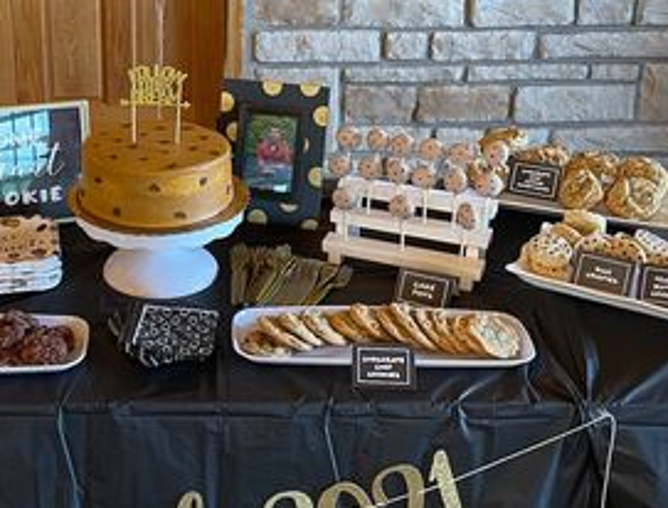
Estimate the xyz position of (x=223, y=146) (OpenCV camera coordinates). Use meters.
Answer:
(-0.16, -0.16, 1.64)

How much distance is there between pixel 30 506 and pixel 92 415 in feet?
0.50

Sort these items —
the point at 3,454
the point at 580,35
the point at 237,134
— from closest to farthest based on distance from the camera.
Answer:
the point at 3,454
the point at 237,134
the point at 580,35

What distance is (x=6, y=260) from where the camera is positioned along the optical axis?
1.65 metres

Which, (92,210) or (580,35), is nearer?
(92,210)

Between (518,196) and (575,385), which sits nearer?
(575,385)

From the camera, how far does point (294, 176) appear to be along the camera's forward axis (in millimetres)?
1878

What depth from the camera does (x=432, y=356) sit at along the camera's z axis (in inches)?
61.7

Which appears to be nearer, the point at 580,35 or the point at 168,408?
the point at 168,408

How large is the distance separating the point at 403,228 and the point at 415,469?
16.4 inches

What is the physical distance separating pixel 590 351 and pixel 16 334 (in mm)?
789

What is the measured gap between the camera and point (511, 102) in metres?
3.39

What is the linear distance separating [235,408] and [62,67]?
2.16 m

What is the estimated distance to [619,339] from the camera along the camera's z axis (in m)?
1.64

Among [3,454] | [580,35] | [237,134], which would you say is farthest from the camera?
[580,35]

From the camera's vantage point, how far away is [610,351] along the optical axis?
63.5 inches

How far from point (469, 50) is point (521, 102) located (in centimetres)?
23

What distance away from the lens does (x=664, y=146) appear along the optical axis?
3533 millimetres

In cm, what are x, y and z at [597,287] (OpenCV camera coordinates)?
(38, 4, 169)

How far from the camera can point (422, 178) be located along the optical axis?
178 cm

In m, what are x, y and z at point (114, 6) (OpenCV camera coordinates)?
(-0.66, -0.75, 3.28)

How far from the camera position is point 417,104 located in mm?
3352

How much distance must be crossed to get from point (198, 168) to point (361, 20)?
178 cm
